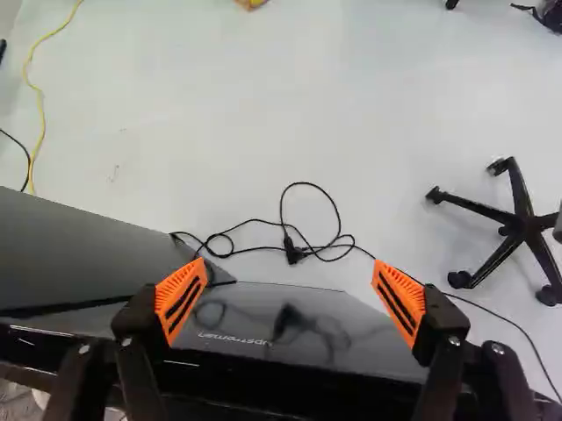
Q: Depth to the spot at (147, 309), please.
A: Around 11.8 cm.
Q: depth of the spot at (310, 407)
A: 14.5 cm from the camera.
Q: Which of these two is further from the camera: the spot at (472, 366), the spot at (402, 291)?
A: The spot at (402, 291), it's more distant.
